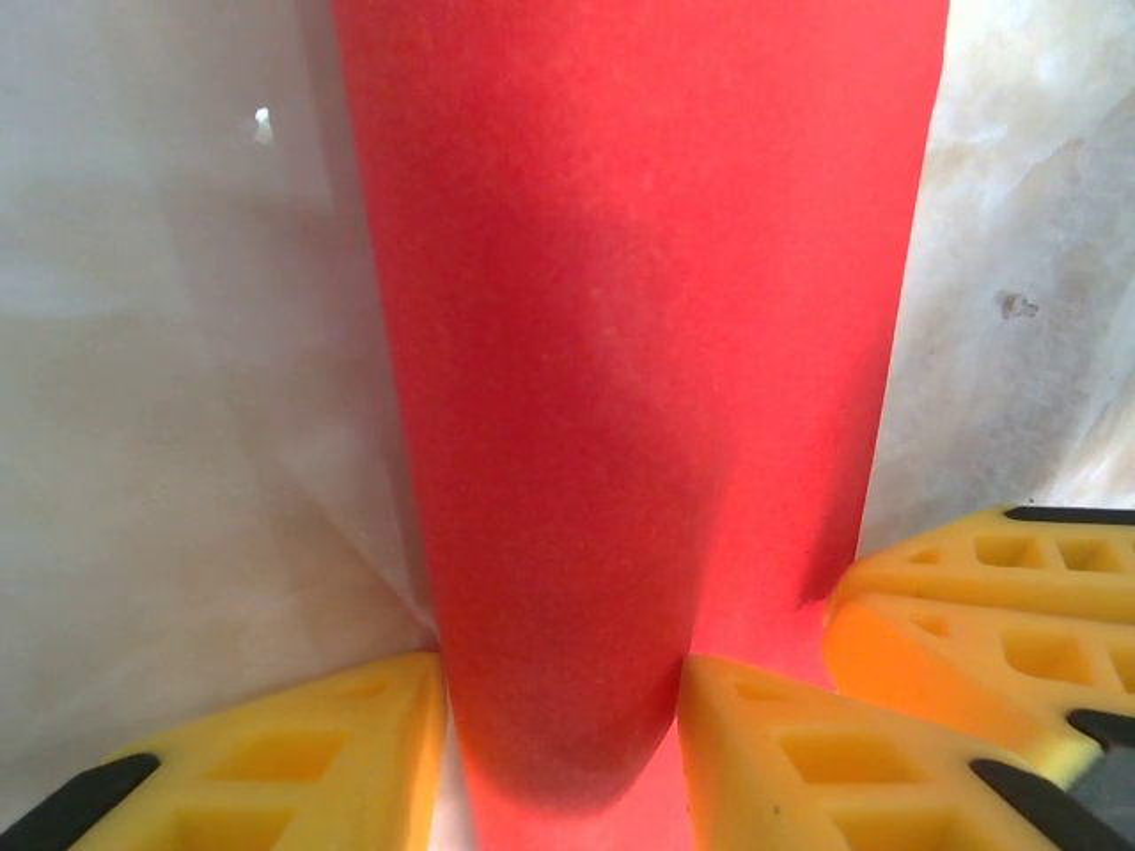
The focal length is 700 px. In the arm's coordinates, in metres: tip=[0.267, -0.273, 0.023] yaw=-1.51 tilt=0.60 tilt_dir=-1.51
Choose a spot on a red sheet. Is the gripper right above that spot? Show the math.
Red sheet: at (644, 204)
Going straight down, the gripper lands at: (562, 686)
Error right in the picture ≈ 0.011 m
Error up in the picture ≈ 0.060 m
Picture right, in the arm's axes = (cos(yaw), sin(yaw)) = (cos(-1.51), sin(-1.51)) = (0.061, -0.998)
Picture up, in the arm's axes = (-sin(yaw), cos(yaw)) = (0.998, 0.061)
Move = error right × picture right + error up × picture up = 0.011 × (0.061, -0.998) + 0.060 × (0.998, 0.061) = (0.061, -0.007) m
Goal = tip + move = (0.267, -0.273) + (0.061, -0.007) = (0.328, -0.280) m
Distance to move = √(0.061² + (-0.007)²) = 0.061 m
Lined up (within 0.02 m)? 0.061 ≥ 0.02, so no
